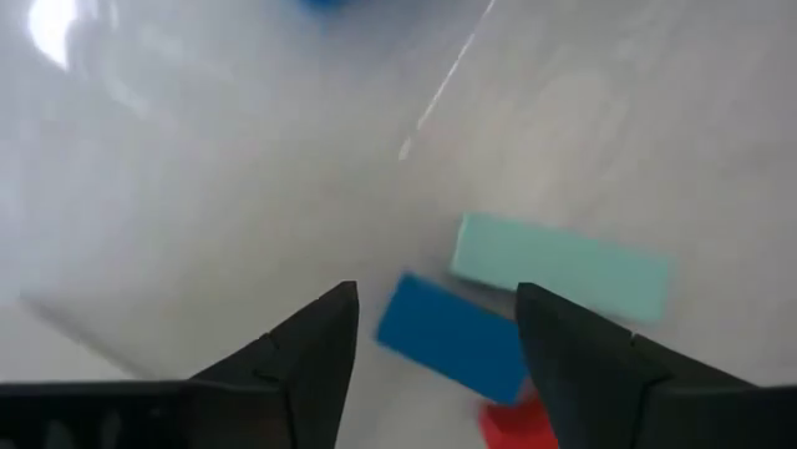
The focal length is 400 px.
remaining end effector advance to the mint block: 70 mm
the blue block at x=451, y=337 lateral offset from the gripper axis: Right: 12 mm
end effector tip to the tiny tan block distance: No tiny tan block visible
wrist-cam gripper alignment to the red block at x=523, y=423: Right: 45 mm / down: 89 mm
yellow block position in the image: Not visible
